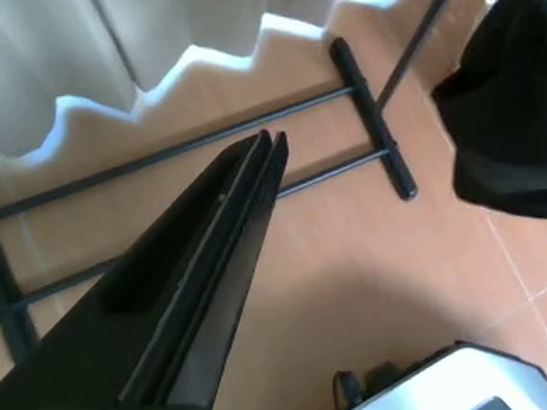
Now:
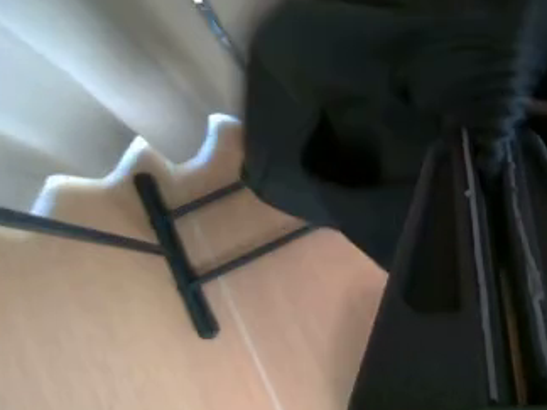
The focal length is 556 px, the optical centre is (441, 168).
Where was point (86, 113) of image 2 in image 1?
out of view
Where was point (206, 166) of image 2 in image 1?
[53, 158]
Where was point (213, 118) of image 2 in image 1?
[61, 102]
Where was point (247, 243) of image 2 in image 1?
[96, 254]
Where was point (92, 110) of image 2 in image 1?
out of view
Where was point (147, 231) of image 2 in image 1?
out of view
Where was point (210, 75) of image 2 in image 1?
[61, 38]
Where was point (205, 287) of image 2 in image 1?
[34, 308]
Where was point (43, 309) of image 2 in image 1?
out of view
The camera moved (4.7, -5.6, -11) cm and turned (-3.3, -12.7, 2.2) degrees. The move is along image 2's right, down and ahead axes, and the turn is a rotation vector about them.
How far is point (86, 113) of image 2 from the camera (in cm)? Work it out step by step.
Match in image 1: out of view, so can't triangulate
Estimated depth ~ 103.0 cm
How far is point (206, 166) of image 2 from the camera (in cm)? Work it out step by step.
Match in image 1: (53, 158)
Lens distortion: small
Corrected for the turn = (53, 158) rotated by (3.3, 12.7, -2.2) degrees = (213, 140)
Parallax in y = 140 - 166 = -26 px
Pixels from centre = 140 - 168 = -28 px
Depth = (focal length * move down - pixels from centre * move ahead) / parallax = (556 * (-5.6) - (-28) * (-11)) / (-26) = (-3113.6 - 308) / (-26) = -3421.6 / (-26) = 131.6 cm
